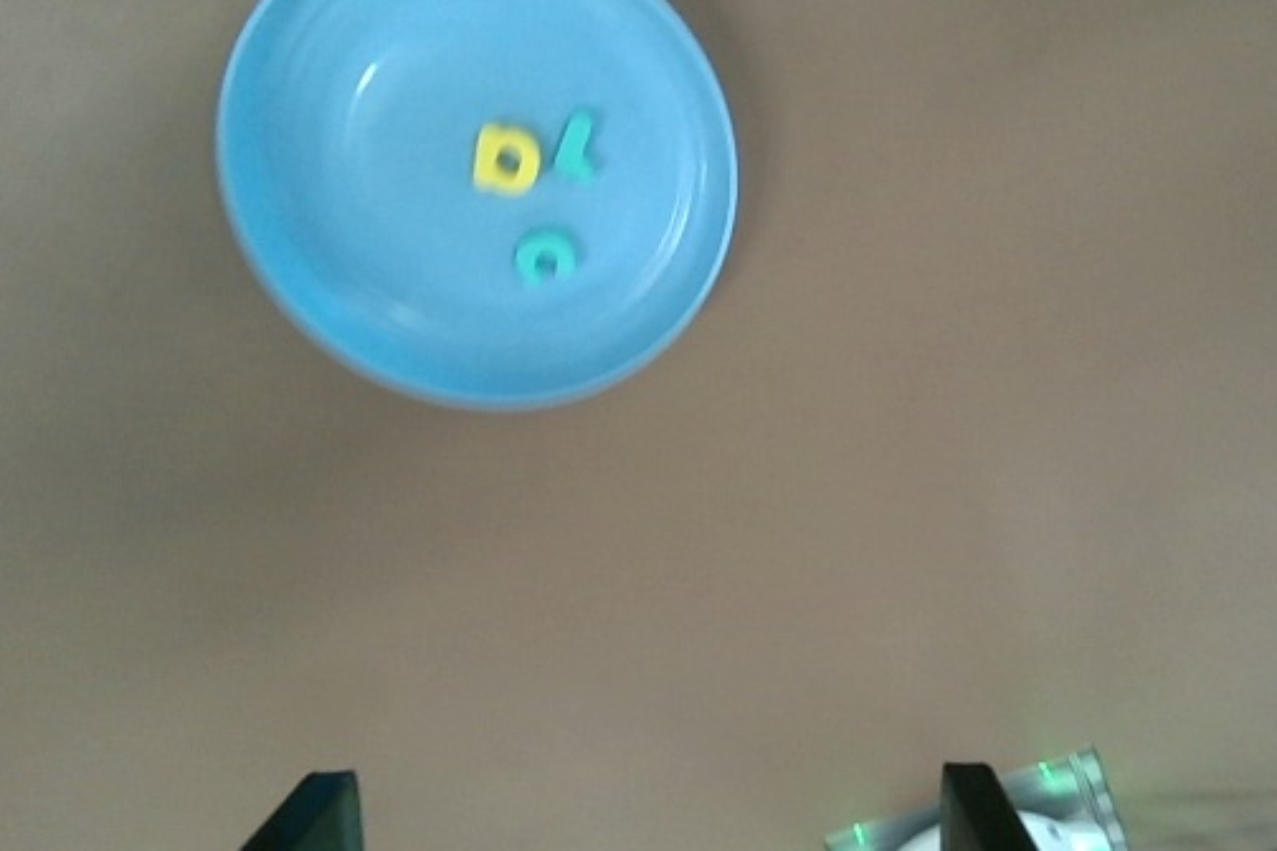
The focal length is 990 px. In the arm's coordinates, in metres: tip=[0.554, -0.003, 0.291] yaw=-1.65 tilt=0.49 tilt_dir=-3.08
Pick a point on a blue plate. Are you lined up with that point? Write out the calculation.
Blue plate: at (477, 135)
Where the gripper would land: (636, 189)
Error right in the image ~ -0.062 m
Error up in the image ~ 0.025 m
Image right, in the arm's axes = (cos(yaw), sin(yaw)) = (cos(-1.65), sin(-1.65)) = (-0.079, -0.997)
Image up, in the arm's axes = (-sin(yaw), cos(yaw)) = (0.997, -0.079)
Move = error right * image right + error up * image up = -0.062 * (-0.079, -0.997) + 0.025 * (0.997, -0.079) = (0.030, 0.060) m
Target = tip + move = (0.554, -0.003) + (0.030, 0.060) = (0.584, 0.057) m
Distance to move = sqrt(0.030**2 + 0.060**2) = 0.067 m
Lined up (within 0.02 m)? 0.067 >= 0.02, so no
